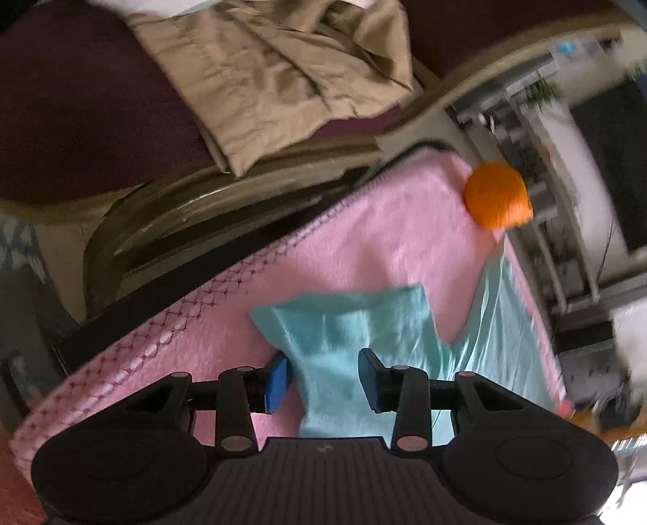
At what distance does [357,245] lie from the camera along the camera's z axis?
218 mm

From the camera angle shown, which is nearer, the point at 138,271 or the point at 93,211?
the point at 93,211

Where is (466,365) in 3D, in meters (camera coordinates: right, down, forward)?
(0.129, 0.076, 0.246)

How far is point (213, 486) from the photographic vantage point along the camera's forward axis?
0.150 ft

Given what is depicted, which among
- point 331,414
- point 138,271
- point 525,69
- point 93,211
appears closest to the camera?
point 93,211

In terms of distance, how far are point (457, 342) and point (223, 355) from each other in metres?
0.21

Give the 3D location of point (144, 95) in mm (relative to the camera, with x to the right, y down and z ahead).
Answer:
(-79, -82, 95)

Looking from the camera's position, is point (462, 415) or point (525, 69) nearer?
point (462, 415)

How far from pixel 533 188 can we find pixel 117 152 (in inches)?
87.57

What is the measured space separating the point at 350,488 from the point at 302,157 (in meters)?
0.18

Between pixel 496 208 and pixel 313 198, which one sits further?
pixel 496 208

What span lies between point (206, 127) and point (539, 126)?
2.27 m

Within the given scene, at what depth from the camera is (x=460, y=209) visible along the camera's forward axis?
362 mm

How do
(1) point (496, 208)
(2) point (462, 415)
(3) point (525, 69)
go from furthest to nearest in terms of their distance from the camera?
1. (3) point (525, 69)
2. (1) point (496, 208)
3. (2) point (462, 415)

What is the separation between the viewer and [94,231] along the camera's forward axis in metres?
0.12

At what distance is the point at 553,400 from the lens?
45.9cm

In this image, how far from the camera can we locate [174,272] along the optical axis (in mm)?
141

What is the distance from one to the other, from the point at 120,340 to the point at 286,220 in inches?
4.87

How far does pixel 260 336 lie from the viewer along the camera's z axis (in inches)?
6.05

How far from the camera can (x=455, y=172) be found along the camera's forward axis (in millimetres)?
395

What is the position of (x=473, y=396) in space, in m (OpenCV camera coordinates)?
(0.044, 0.034, 0.077)

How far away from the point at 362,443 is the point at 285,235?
14.4 cm

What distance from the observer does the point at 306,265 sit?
0.18 metres
